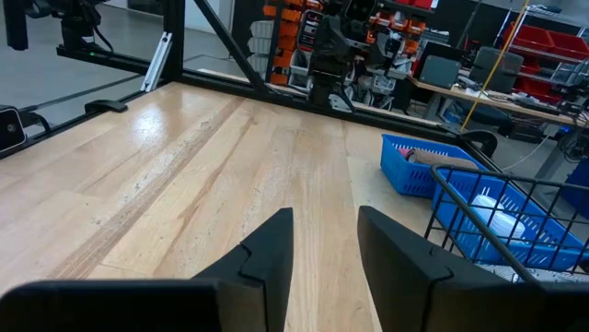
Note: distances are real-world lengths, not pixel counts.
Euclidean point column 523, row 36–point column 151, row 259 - 540.6cm
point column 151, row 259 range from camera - 26.0cm
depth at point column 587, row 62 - 394.3cm
